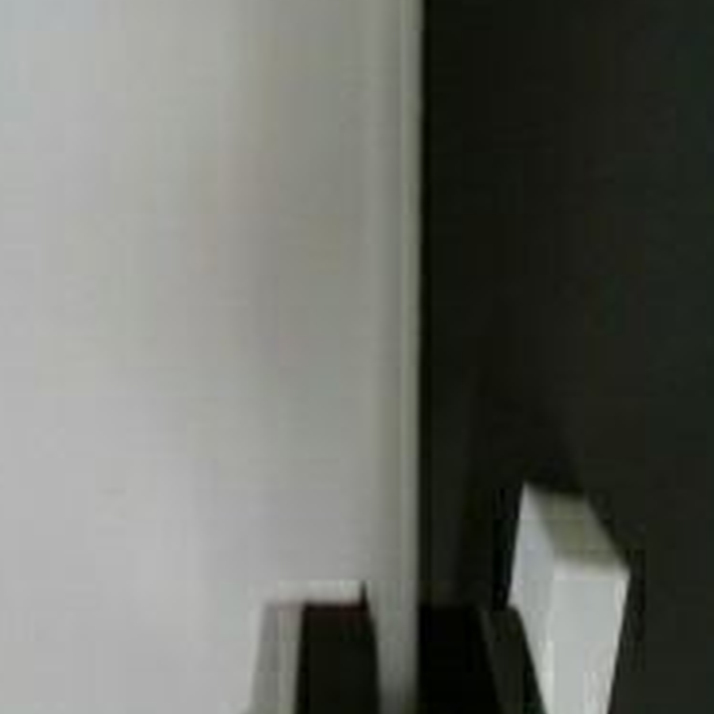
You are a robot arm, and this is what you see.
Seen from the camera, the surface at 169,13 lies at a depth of 13.3 cm.
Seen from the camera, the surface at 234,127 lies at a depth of 13.6 cm.
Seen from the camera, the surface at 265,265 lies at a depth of 13.9 cm.
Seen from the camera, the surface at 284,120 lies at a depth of 13.7 cm.
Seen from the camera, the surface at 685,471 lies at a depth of 19.9 cm.
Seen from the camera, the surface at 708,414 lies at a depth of 19.6 cm.
